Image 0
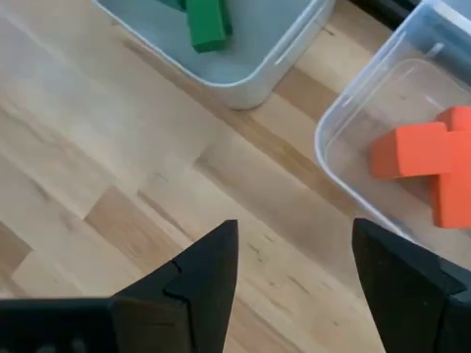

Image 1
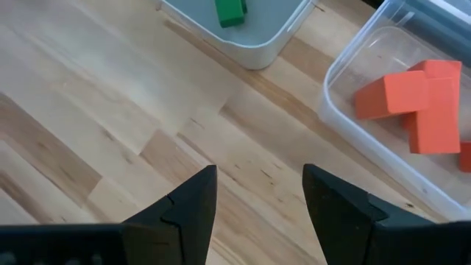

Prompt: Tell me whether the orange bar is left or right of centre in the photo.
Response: Right

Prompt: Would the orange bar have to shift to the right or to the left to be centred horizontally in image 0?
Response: Left

